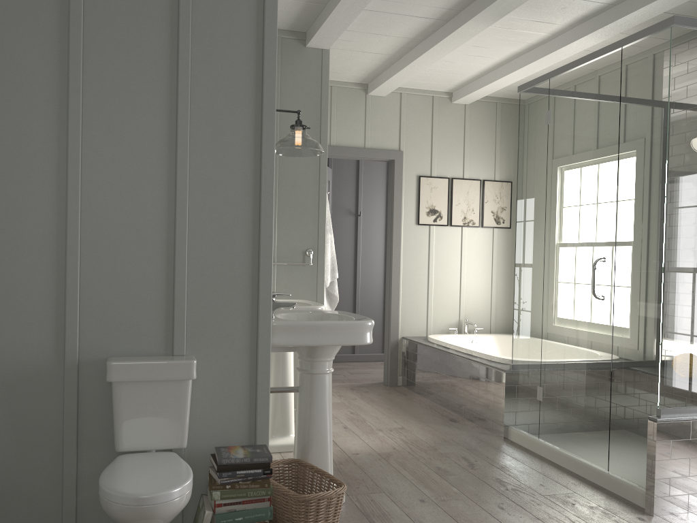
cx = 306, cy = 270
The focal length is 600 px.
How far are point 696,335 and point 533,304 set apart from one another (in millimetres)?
1014

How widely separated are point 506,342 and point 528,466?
226cm

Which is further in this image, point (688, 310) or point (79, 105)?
point (688, 310)

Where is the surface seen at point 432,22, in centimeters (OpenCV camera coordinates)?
(85, -167, 403)

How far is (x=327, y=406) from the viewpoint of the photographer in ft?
9.59

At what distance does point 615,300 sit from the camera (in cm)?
316

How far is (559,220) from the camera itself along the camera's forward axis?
3.60 meters

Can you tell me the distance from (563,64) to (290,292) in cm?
289

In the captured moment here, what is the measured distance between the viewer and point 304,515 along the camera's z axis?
2.47 meters

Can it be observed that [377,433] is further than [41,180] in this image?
Yes

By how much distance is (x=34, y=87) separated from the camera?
7.32 feet

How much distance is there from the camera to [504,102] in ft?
19.2

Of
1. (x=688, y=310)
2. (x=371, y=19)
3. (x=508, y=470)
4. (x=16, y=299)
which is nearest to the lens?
(x=16, y=299)

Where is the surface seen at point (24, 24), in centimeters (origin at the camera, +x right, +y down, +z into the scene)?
(-104, -91, 222)

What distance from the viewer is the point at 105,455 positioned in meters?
2.33

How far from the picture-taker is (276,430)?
3680mm

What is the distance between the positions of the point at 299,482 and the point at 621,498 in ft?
5.41

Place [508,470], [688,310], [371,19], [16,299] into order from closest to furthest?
1. [16,299]
2. [688,310]
3. [508,470]
4. [371,19]

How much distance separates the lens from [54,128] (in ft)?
7.39

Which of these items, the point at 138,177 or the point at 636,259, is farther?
the point at 636,259

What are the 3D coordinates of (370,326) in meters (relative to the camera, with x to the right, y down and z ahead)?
(0.30, 0.26, 2.78)

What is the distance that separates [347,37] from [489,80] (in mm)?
1454

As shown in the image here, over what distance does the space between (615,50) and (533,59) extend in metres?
1.38
